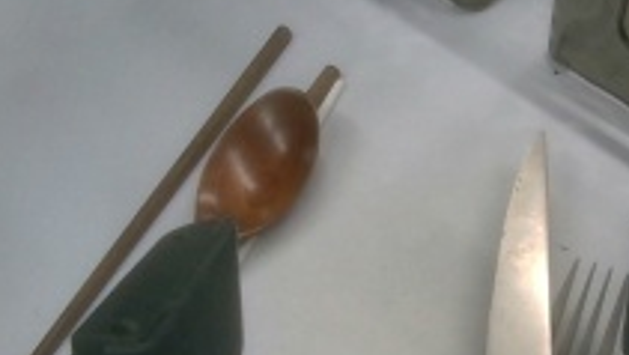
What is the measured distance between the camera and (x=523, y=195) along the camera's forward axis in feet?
0.72

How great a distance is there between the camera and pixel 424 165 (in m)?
0.26

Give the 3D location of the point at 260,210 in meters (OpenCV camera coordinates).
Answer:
(-0.020, 0.013, 0.247)

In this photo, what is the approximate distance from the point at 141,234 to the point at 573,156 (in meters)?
0.18

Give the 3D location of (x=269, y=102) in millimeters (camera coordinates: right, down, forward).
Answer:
(-17, -29, 260)

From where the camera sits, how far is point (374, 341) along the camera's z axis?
0.23 metres

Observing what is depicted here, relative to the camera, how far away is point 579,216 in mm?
234

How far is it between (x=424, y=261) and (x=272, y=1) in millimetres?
167

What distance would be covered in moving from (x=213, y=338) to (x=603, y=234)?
0.19 metres

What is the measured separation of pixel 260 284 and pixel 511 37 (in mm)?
158

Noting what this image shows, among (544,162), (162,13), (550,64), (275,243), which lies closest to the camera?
(544,162)

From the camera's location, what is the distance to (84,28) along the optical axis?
35.4 centimetres

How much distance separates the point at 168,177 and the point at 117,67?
0.260ft

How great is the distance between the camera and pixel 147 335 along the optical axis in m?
0.07

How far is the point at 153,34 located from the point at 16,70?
0.236 ft

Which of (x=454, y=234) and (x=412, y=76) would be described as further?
(x=412, y=76)

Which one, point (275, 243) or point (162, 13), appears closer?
point (275, 243)

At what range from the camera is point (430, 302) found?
0.750ft

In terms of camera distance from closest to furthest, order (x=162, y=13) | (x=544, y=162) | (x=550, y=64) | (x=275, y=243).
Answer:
(x=544, y=162) → (x=275, y=243) → (x=550, y=64) → (x=162, y=13)

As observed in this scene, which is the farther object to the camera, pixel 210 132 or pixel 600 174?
pixel 210 132

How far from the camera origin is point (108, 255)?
26.9 cm

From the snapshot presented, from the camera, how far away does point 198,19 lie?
34.1 cm

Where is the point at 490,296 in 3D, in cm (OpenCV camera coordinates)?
(6.3, 4.2, 22.4)
